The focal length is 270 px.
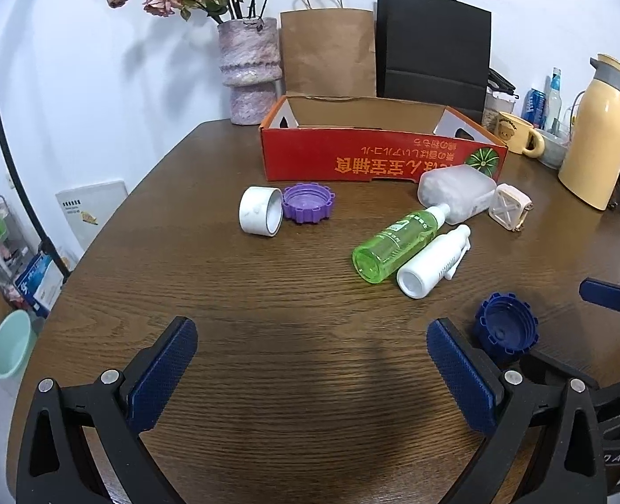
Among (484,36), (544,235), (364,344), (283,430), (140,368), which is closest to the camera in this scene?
(140,368)

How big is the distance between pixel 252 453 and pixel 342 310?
0.376 feet

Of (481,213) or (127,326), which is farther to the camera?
(481,213)

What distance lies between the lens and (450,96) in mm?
464

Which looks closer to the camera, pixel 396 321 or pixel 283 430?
pixel 283 430

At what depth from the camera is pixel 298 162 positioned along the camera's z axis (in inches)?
12.16

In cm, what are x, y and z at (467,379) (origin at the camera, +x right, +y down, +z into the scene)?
(5.0, 4.1, 7.0)

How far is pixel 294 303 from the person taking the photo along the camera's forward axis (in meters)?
0.196

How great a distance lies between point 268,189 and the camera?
23.2 cm

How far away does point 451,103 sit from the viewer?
474 millimetres

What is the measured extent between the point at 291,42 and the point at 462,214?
1.646ft

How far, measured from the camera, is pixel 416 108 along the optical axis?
442mm

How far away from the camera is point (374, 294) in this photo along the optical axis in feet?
0.654

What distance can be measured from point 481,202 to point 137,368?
12.37 inches

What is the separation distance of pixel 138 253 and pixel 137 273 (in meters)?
0.029

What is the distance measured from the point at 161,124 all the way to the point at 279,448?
2.524ft

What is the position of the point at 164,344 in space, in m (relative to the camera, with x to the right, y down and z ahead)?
(-0.050, 0.033, 0.081)

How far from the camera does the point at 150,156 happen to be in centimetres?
66.7

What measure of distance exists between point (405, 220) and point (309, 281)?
93 millimetres

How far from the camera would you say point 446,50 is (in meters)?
0.398

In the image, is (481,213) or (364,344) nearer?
(364,344)

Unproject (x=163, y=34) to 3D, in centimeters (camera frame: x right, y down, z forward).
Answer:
(-36.8, -53.3, 43.7)

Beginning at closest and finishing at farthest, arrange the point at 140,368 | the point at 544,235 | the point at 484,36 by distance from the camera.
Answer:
the point at 140,368 < the point at 544,235 < the point at 484,36
